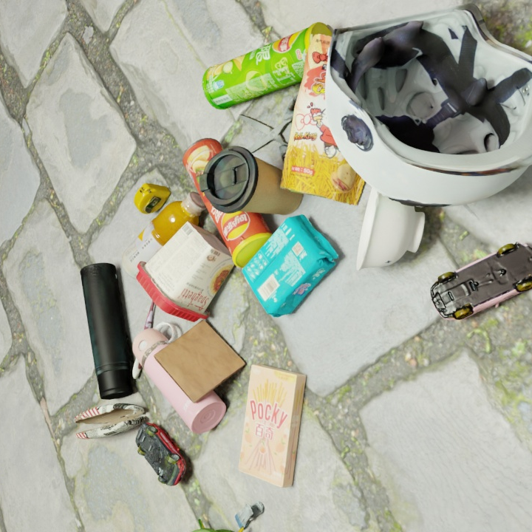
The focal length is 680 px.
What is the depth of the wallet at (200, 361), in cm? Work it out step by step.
Opposite edges: (174, 380), (225, 339)
Actual span across the line of sight ≈ 10.2 cm
Span in pixels = √((225 − 174)² + (380 − 339)²) = 65 px
Distance = focal length × actual span / span in pixels = 680 × 10.2 / 65 = 106.7 cm
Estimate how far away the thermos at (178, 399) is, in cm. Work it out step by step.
Opposite edges: (135, 336), (213, 429)
Actual span across the line of sight ≈ 19.5 cm
Span in pixels = √((213 − 135)² + (429 − 336)²) = 121 px
Distance = focal length × actual span / span in pixels = 680 × 19.5 / 121 = 109.6 cm
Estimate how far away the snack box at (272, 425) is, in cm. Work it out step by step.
Opposite edges: (280, 369), (266, 482)
Actual span across the line of sight ≈ 16.1 cm
Span in pixels = √((280 − 266)² + (482 − 369)²) = 114 px
Distance = focal length × actual span / span in pixels = 680 × 16.1 / 114 = 96.0 cm
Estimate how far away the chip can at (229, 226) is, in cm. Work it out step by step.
Opposite edges: (196, 141), (255, 254)
Actual span across the line of sight ≈ 19.6 cm
Span in pixels = √((255 − 196)² + (254 − 141)²) = 127 px
Distance = focal length × actual span / span in pixels = 680 × 19.6 / 127 = 104.9 cm
